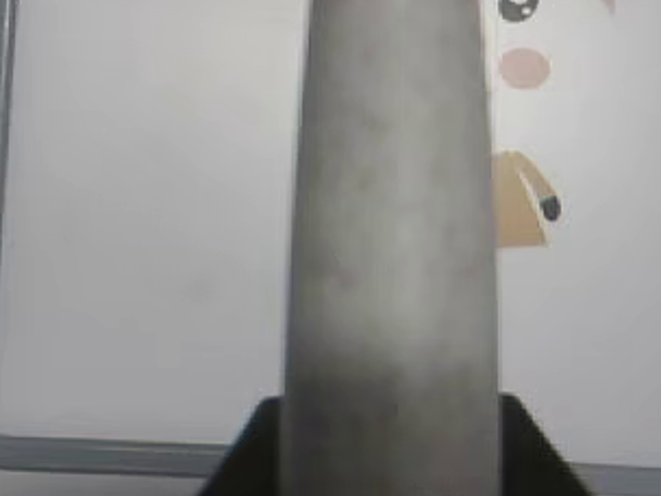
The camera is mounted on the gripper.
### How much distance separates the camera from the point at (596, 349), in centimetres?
27.4 centimetres

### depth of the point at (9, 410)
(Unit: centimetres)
26.9 centimetres

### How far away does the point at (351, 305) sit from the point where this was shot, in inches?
3.2 inches

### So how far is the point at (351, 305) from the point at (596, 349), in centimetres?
20.4 centimetres

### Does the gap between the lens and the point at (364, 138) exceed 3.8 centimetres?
Yep

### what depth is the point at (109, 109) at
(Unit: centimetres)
27.2 centimetres

